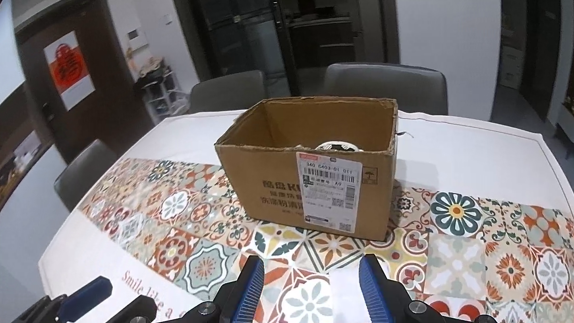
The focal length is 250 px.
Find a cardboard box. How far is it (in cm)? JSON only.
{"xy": [275, 138], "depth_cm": 45.0}
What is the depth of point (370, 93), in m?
0.64
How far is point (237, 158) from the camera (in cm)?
30.7
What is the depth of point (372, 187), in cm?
26.5
